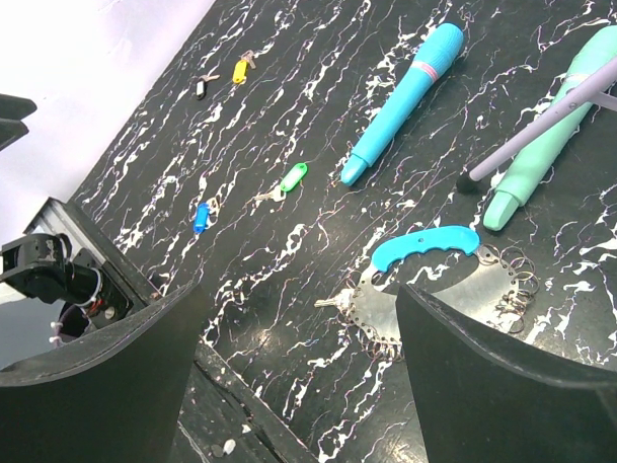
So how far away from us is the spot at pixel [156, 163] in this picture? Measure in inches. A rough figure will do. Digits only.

29

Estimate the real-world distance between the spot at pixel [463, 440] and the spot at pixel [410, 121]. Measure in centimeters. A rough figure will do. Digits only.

48

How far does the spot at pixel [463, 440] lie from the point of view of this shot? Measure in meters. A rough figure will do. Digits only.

0.09

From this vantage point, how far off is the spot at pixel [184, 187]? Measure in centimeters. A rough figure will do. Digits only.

67

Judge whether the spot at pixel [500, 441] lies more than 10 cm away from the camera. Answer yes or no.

no

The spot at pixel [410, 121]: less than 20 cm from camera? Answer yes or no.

no

